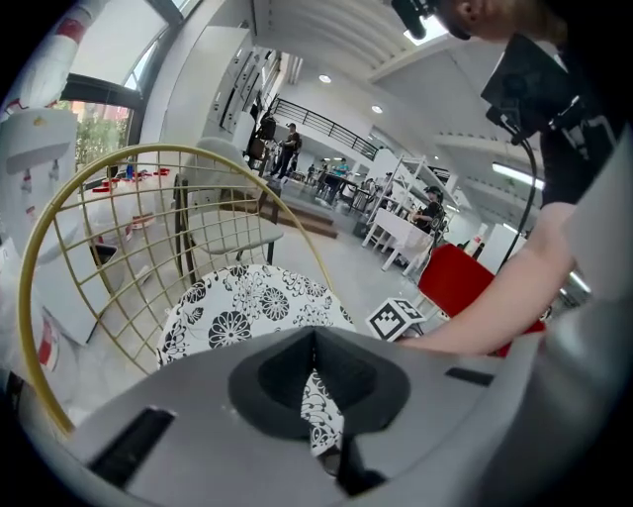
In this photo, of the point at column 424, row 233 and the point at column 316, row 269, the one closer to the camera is the point at column 316, row 269.
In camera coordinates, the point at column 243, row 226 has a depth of 0.7 m.
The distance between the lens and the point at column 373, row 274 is 1.8 m.
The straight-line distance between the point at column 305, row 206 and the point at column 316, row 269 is 1.5 m.
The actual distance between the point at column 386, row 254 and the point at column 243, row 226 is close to 2.8 m.
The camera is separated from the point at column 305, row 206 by 2.6 m.
